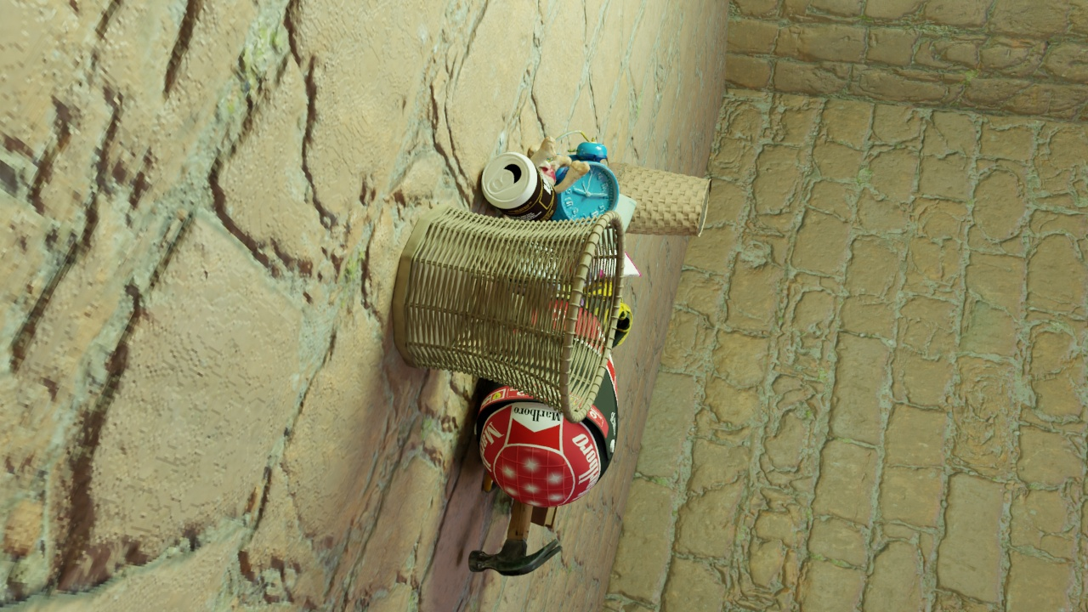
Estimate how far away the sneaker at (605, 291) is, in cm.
153.9
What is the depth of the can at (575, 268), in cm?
132.4
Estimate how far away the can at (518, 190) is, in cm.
100.2
